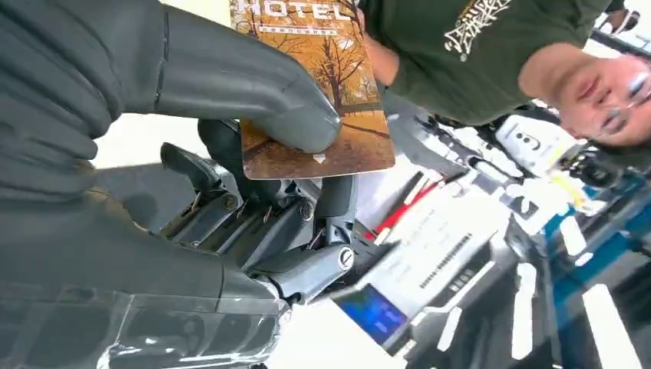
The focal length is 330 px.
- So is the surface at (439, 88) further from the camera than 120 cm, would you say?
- No.
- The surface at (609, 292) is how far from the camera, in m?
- Roughly 3.007 m from the viewpoint.
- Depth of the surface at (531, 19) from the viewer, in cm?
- The depth is 68.7 cm.
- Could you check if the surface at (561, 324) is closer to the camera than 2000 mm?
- No.
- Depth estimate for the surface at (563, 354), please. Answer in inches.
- Around 114.9 in.
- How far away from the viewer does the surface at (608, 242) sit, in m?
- I'd say 3.412 m.
